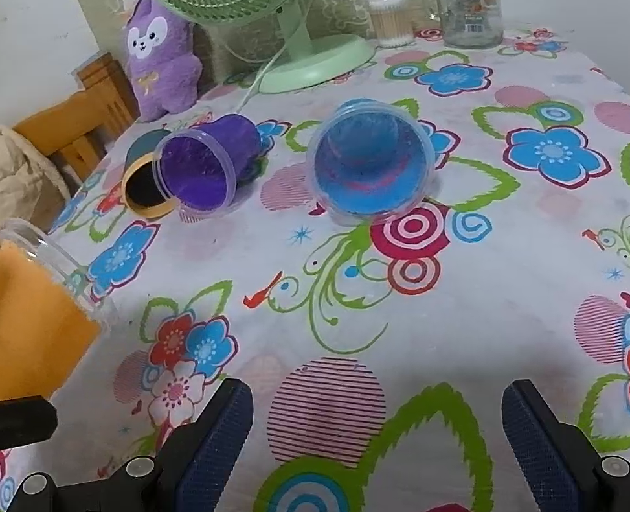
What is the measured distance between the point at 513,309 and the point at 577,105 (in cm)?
23.9

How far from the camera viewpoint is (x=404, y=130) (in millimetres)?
243

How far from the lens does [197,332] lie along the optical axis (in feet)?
0.783

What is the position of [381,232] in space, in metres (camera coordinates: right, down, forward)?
(0.041, -0.014, 0.245)

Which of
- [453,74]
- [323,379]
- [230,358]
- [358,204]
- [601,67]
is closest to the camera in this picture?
[323,379]

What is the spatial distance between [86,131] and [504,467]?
0.858m

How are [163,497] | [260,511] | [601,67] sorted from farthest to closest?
1. [601,67]
2. [260,511]
3. [163,497]

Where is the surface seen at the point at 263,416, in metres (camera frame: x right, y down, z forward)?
(-0.027, 0.078, 0.184)

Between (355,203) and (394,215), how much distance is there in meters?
0.027

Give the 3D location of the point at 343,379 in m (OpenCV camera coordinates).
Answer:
(0.013, 0.059, 0.184)

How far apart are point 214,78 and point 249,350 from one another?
58.8 centimetres

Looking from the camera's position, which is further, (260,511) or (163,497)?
(260,511)

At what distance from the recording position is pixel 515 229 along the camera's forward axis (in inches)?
8.30

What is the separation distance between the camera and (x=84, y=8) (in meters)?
0.547

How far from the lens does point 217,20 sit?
416 millimetres

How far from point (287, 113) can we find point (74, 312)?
0.343 metres

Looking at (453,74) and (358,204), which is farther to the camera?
(453,74)

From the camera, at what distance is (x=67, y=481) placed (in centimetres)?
18.9

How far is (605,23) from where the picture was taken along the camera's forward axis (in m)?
0.451

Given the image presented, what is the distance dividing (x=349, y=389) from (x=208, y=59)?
637 mm

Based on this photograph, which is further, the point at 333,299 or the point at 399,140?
the point at 399,140

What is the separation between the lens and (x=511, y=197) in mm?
229

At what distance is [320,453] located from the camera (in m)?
0.162
